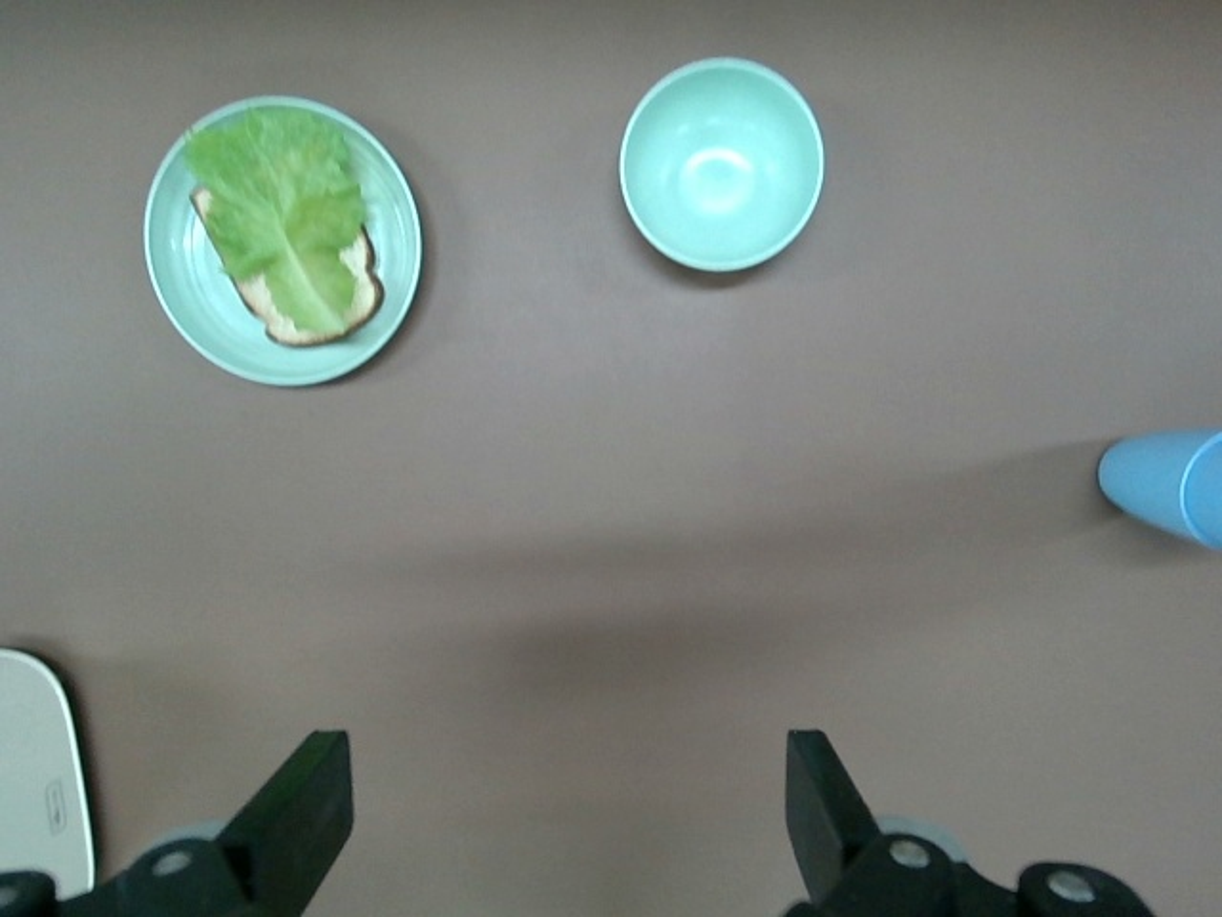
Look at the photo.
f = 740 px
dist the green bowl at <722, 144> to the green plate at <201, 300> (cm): 39
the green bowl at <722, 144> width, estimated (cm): 13
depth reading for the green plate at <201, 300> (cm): 54
